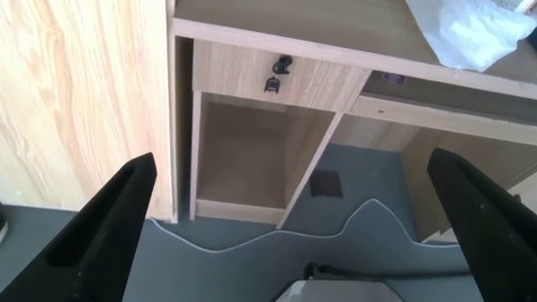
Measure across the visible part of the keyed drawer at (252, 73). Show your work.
True span ~ 29.3 cm
Edges: (194, 64), (360, 91)
Apparent span = sqrt((360 - 194)**2 + (91 - 64)**2) = 168 px
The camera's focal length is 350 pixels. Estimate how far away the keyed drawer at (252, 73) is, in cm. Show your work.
Distance from the camera = focal length * true span / apparent span = 350 * 29.3 / 168 = 61.0 cm
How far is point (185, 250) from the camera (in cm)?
103.9
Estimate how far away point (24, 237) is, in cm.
96.8
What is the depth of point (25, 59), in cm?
55.5
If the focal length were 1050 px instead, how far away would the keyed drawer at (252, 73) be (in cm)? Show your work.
Distance from the camera = focal length * true span / apparent span = 1050 * 29.3 / 168 = 183.1 cm
